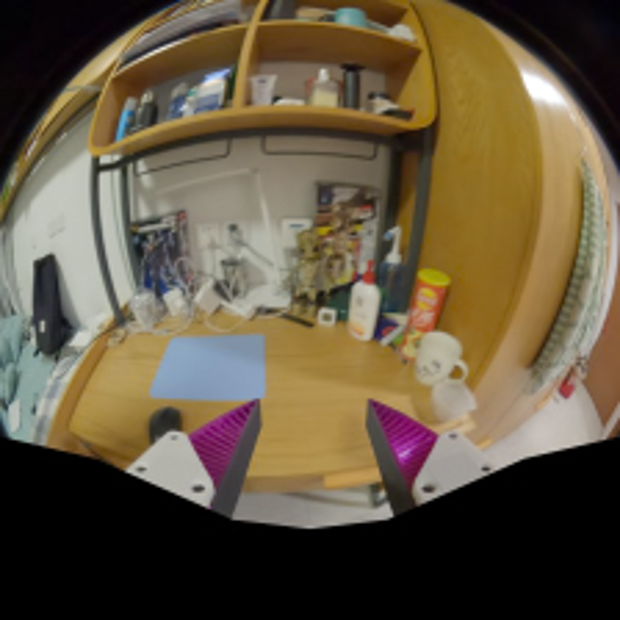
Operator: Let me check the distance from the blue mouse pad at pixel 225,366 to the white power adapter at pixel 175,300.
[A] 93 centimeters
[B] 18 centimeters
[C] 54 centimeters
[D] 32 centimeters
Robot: D
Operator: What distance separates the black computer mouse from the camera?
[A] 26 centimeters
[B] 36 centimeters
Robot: B
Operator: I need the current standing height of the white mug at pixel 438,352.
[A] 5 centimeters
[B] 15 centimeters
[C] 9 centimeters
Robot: C
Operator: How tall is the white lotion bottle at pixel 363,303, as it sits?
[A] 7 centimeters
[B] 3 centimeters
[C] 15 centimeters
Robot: C
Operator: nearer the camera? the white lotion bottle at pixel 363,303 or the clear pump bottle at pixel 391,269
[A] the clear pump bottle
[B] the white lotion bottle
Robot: B
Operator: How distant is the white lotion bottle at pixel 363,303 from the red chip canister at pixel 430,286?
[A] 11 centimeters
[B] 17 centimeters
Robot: B
